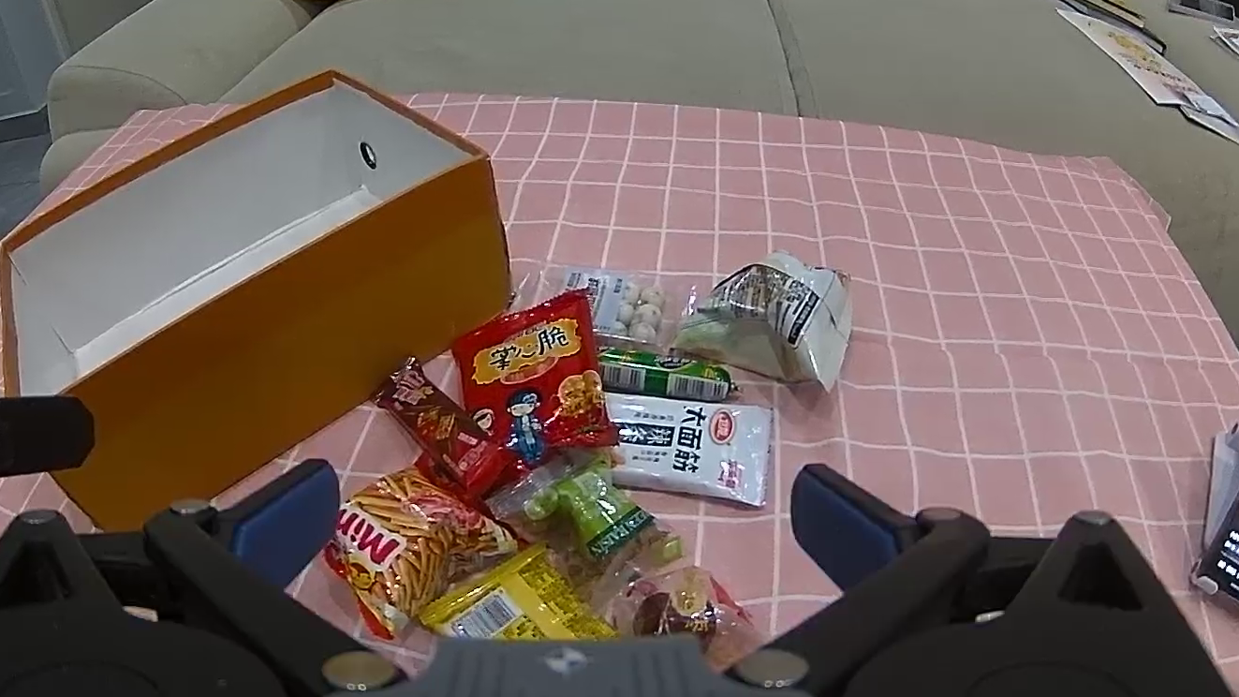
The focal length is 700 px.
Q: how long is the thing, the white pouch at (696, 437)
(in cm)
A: approx. 8.0 centimetres
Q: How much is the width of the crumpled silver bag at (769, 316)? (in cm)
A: approx. 8.7 centimetres
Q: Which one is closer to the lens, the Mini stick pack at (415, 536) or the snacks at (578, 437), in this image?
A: the Mini stick pack
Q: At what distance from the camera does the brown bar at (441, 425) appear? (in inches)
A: approx. 13.7 inches
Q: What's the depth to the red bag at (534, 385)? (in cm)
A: approx. 36.3 centimetres
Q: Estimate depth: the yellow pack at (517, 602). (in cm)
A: approx. 29.5 centimetres
